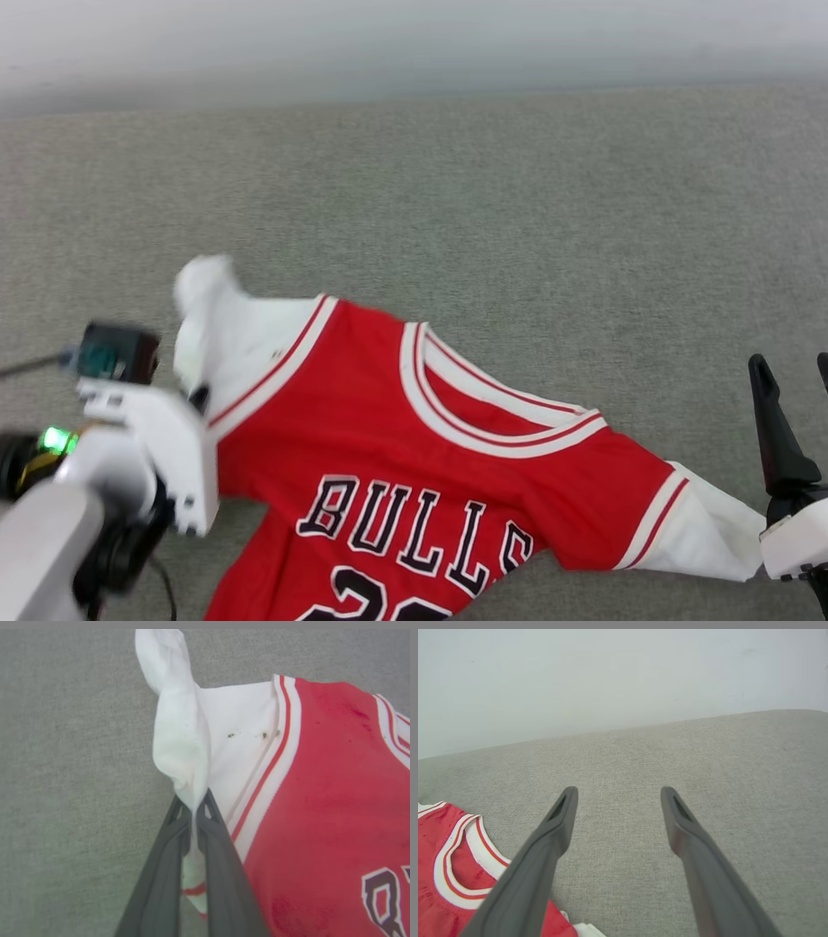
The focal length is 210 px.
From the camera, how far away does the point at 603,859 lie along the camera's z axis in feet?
0.67

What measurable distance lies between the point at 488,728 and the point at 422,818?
410mm

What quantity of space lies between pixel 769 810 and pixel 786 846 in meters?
0.04

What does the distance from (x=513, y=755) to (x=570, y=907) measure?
32.1 cm

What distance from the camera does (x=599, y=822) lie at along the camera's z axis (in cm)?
23.4

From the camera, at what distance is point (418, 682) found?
51.7cm

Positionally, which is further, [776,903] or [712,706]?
[712,706]

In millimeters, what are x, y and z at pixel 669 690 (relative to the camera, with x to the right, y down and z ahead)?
(116, -229, 514)

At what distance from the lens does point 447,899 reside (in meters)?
0.19

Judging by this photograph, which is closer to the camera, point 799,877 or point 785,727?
point 799,877

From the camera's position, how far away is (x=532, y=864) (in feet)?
0.22

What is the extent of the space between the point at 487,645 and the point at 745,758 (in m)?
0.58

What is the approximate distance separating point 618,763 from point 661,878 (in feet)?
0.58

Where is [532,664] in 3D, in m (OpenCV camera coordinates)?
(-0.218, -0.284, 0.484)

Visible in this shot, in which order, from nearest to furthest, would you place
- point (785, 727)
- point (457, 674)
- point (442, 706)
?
point (785, 727), point (457, 674), point (442, 706)

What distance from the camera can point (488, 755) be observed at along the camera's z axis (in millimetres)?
423

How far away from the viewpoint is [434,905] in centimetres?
18.7

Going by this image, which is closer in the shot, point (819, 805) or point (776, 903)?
point (776, 903)

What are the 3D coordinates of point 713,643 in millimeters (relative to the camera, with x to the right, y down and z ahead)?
(197, -302, 445)

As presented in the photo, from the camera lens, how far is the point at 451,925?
17.2cm

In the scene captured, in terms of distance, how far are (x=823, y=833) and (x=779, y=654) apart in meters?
0.45

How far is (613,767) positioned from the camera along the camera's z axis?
30.6cm

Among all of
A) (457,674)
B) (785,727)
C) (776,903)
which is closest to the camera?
(776,903)
